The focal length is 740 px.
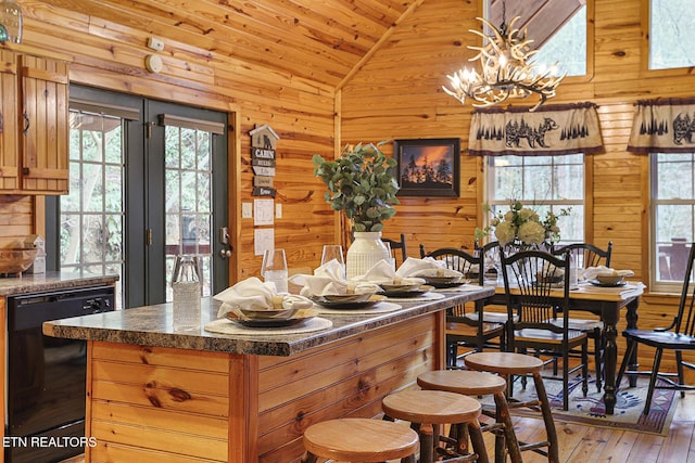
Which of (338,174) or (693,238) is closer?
(338,174)

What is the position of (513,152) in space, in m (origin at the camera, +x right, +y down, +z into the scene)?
(1.48, -0.71, 6.61)

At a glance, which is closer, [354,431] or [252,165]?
[354,431]

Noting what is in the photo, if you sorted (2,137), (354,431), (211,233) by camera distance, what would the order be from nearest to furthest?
(354,431) < (2,137) < (211,233)

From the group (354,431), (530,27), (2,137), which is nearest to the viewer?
(354,431)

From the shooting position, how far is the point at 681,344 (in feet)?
14.9

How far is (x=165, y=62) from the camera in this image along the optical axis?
5.19 m

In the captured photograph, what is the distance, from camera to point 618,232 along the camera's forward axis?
6.27m

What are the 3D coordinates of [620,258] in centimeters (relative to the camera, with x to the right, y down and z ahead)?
(231, 23, 627)

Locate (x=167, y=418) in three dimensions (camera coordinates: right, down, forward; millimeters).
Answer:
(-512, 532, 2107)

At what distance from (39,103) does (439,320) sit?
2.44m

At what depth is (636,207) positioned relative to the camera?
6195 millimetres

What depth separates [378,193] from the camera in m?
2.95

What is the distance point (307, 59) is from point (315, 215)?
1.47 metres

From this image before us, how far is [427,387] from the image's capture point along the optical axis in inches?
105

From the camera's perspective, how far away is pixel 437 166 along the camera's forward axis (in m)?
6.94

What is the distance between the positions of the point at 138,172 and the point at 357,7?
2.59 meters

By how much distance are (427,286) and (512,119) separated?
3914 millimetres

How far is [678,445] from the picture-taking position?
4.10m

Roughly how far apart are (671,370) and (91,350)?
5145mm

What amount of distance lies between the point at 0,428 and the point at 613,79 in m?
5.26

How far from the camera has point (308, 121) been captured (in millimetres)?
6961
